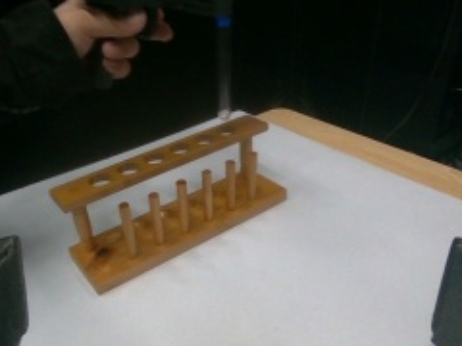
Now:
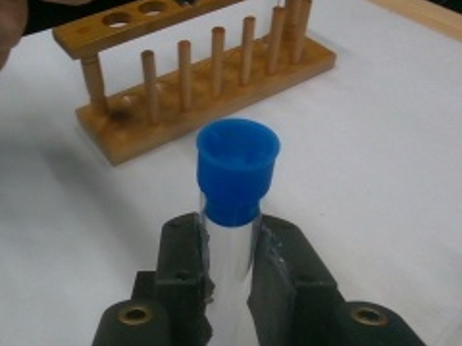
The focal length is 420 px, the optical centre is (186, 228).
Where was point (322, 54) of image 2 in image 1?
[274, 190]
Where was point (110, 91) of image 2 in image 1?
[97, 231]
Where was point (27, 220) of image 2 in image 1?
out of view
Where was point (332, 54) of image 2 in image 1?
[283, 189]
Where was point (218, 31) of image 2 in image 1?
[181, 183]
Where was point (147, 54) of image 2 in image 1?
[123, 206]
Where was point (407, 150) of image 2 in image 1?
[348, 268]
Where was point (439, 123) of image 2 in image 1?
[375, 243]
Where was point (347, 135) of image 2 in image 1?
[297, 257]
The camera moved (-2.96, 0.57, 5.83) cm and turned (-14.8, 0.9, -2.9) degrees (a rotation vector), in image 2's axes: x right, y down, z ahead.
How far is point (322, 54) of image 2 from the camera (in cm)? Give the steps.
In image 1: (274, 190)
Lens distortion: small
Corrected for the turn = (274, 190) rotated by (14.8, -0.9, 2.9) degrees = (277, 80)
Disparity in x = 277 − 322 = -45 px
Pixels from centre = 277 − 186 = 91 px
Depth = (focal length × move right − pixels from centre × move ahead) / disparity = (420 × (-2.96) − 91 × 5.83) / (-45) = (-1243.2 − 530.53) / (-45) = -1773.73 / (-45) = 39.4 cm
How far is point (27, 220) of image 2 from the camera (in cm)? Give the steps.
In image 1: out of view, so can't triangulate
Depth by eye ≈ 29.5 cm
